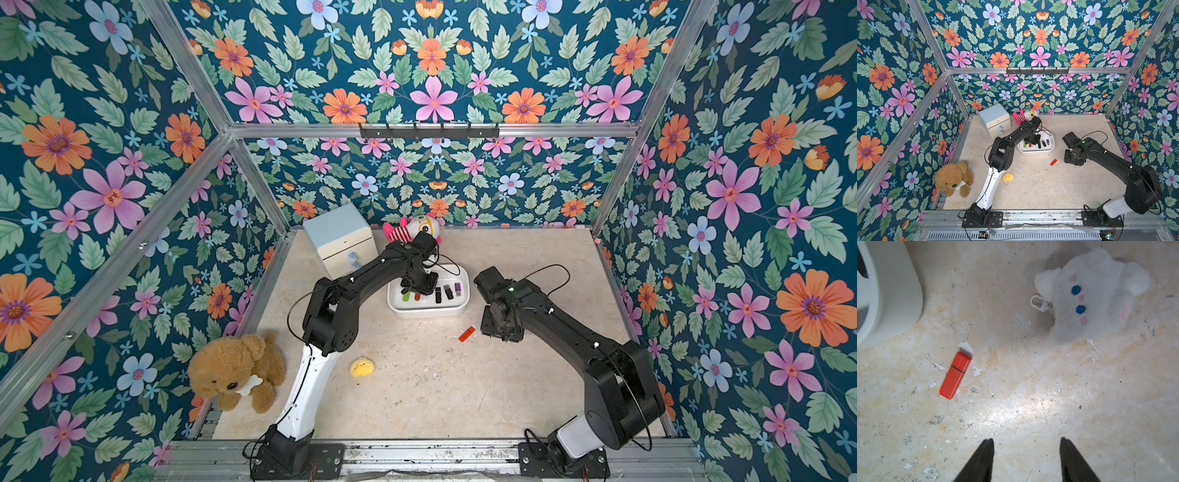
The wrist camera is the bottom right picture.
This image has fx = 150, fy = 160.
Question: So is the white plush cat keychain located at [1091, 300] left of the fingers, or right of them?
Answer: Right.

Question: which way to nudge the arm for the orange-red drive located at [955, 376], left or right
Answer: Left.

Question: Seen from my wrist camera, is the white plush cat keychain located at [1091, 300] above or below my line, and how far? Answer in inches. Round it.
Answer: 3 inches up.

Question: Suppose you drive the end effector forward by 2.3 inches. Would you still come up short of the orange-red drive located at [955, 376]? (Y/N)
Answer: Y.

